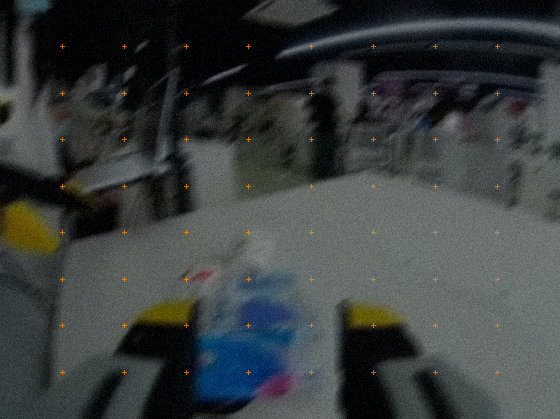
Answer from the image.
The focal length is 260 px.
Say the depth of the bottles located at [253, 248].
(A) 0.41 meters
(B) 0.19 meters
A
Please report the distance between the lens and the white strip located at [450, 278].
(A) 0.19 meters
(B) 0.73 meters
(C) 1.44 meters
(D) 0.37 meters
D
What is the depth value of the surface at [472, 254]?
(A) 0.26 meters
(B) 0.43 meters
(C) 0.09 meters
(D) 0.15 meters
B
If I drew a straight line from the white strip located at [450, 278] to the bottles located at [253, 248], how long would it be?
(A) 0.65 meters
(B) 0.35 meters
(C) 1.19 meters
B
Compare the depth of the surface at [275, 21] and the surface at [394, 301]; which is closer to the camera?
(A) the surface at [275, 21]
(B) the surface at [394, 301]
B
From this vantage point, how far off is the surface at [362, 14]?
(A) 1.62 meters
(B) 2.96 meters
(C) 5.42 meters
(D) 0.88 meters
B
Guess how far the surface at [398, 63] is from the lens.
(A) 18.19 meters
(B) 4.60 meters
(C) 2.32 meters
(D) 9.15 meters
B
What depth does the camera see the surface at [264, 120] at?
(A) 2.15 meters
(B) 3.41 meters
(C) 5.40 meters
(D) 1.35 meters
C
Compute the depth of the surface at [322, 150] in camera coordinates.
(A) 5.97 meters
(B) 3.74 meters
B
